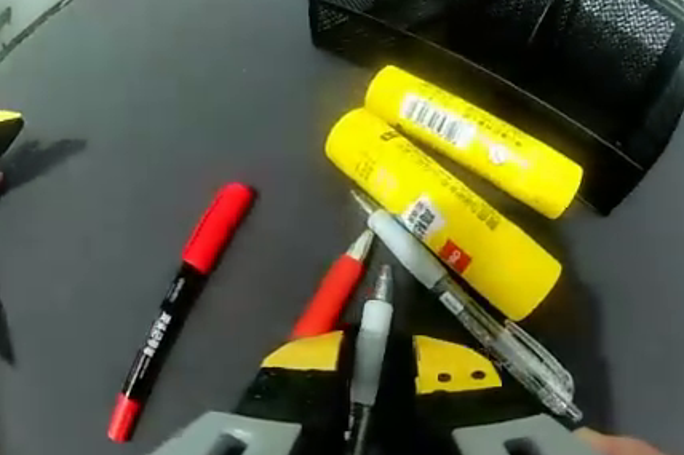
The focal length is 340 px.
- Width of the yellow glue stick at x=473, y=138 please. In cm, please.
- 2.6 cm.
- depth from camera for the yellow glue stick at x=473, y=138
In cm, please.
- 14.6 cm.
- I'm wondering how far the red pen at x=229, y=206 is from the yellow glue stick at x=473, y=138. In cm, please.
- 11.3 cm.
